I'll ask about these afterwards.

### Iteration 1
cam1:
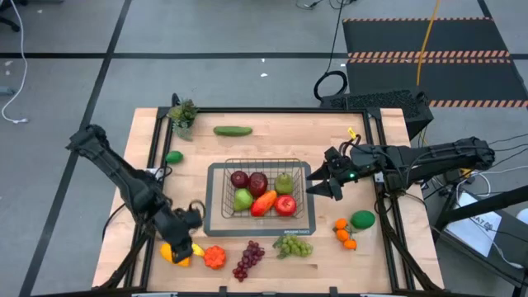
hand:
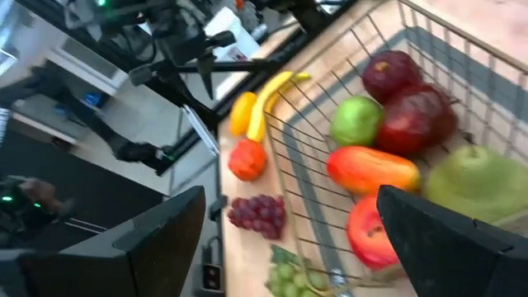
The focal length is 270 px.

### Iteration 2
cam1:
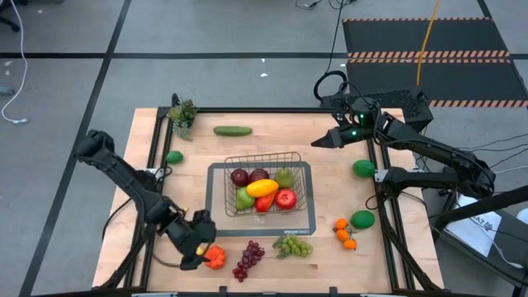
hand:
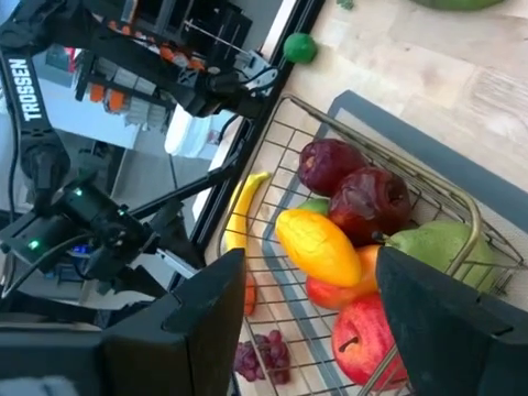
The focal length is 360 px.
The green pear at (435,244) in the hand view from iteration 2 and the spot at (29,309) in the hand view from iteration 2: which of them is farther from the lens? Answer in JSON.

{"value": "spot at (29,309) in the hand view from iteration 2"}

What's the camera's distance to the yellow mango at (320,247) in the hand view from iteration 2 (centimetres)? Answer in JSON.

{"value_cm": 31.5}

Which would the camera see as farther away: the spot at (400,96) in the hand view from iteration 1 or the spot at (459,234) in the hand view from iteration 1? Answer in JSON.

{"value": "spot at (400,96) in the hand view from iteration 1"}

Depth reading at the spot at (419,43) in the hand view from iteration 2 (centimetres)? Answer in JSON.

{"value_cm": 40.1}

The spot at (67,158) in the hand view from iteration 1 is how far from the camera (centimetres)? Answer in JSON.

{"value_cm": 196.7}

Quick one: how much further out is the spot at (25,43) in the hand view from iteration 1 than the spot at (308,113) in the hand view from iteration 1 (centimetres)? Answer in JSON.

{"value_cm": 415.3}

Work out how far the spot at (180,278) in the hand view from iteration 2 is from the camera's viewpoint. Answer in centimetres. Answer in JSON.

{"value_cm": 88.2}

